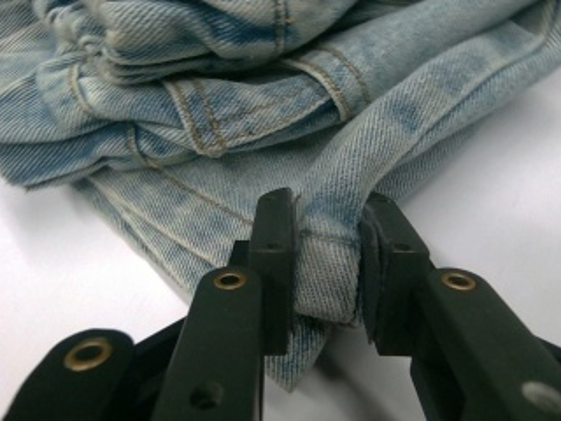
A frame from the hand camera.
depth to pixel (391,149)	0.093 meters.
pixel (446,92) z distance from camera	0.096 meters.
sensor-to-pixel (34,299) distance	0.126 meters.
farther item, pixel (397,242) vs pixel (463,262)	Pixel (463,262).
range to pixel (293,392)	0.093 meters.
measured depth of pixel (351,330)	0.099 meters.
